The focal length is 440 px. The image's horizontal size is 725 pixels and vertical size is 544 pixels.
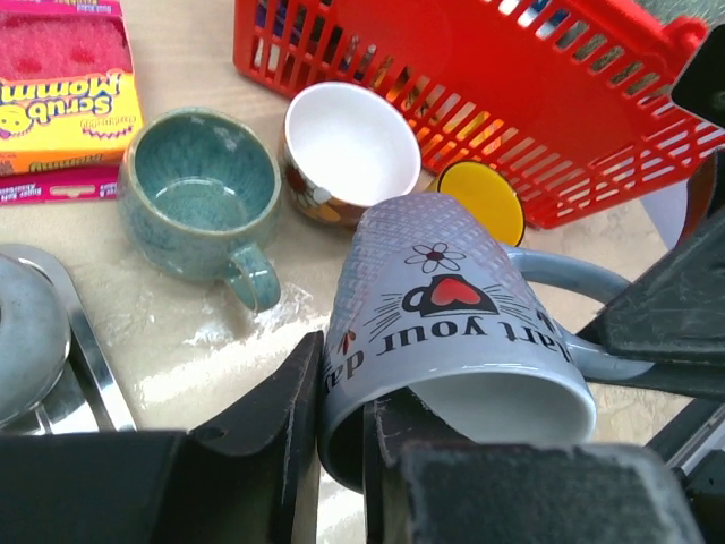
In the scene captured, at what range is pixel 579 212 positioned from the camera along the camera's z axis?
0.45 m

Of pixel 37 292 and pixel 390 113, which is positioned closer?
pixel 37 292

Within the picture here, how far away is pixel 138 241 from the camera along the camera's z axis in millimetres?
280

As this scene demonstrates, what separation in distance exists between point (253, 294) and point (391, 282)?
18.5 centimetres

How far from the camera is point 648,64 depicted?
0.936ft

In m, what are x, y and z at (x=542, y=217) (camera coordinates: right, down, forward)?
(0.189, -0.064, 0.484)

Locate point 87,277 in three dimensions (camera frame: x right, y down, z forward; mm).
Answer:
(-195, 1, 303)

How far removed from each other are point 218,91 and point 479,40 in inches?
9.14

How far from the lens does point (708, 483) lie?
471mm

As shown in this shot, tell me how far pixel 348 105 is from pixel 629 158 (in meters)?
0.25

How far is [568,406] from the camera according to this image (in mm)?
111

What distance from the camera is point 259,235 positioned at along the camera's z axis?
0.29 meters

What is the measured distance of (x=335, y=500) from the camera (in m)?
0.32

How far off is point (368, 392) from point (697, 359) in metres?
0.08

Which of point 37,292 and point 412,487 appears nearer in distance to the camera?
point 412,487

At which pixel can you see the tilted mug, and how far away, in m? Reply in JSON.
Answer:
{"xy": [453, 329], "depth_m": 0.097}

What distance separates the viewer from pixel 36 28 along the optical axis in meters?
0.31

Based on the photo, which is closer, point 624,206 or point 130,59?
point 130,59
